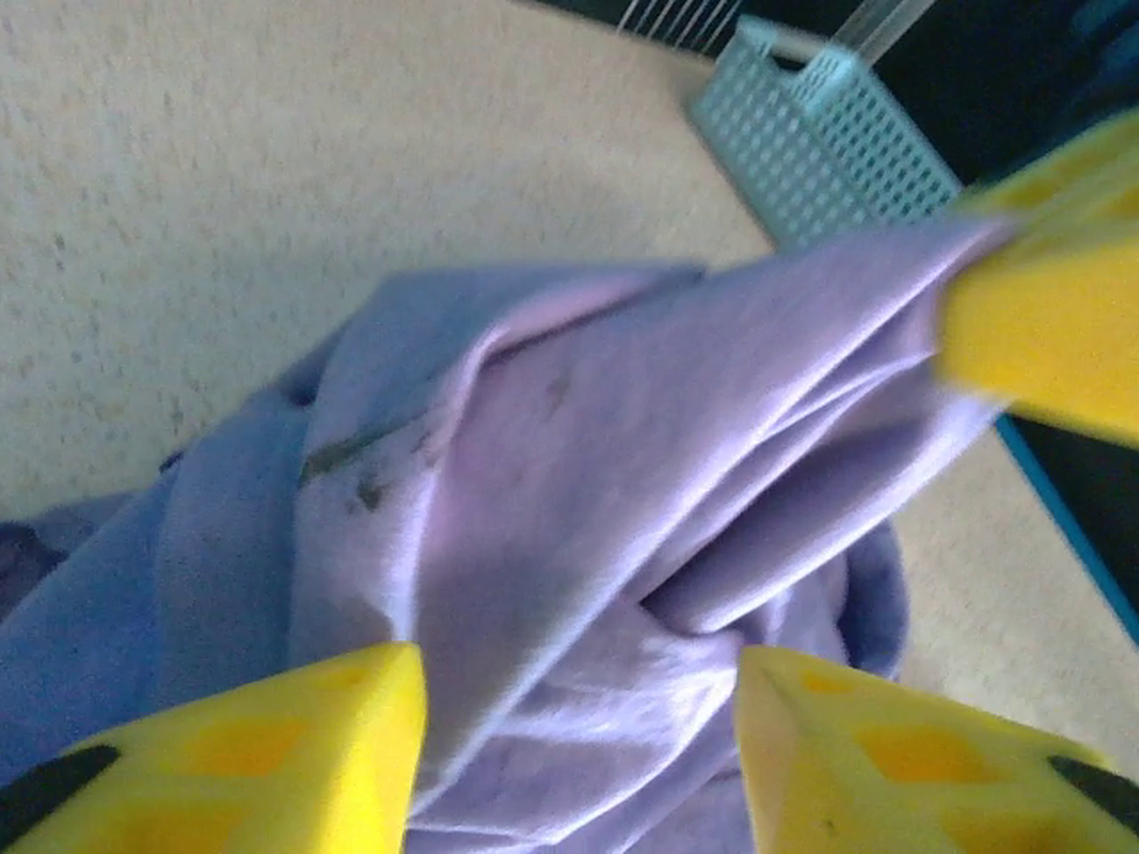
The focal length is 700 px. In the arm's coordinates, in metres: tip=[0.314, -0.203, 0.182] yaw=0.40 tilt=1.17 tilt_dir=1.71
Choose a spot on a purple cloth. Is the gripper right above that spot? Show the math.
Purple cloth: at (582, 481)
Spot straight below the gripper: (521, 705)
Error right in the image: about -0.006 m (measured in the arm's xy plane; from this camera angle, the point appears right of the landing spot)
Error up in the image: about 0.023 m
Image right, in the arm's axes = (cos(yaw), sin(yaw)) = (cos(0.40), sin(0.40)) = (0.921, 0.389)
Image up, in the arm's axes = (-sin(yaw), cos(yaw)) = (-0.389, 0.921)
Move = error right * image right + error up * image up = -0.006 * (0.921, 0.389) + 0.023 * (-0.389, 0.921) = (-0.014, 0.019) m
Target = tip + move = (0.314, -0.203) + (-0.014, 0.019) = (0.300, -0.184) m
Length of the move = sqrt((-0.014)^2 + 0.019^2) = 0.024 m
Lined up (within 0.02 m)? 0.024 >= 0.02, so no
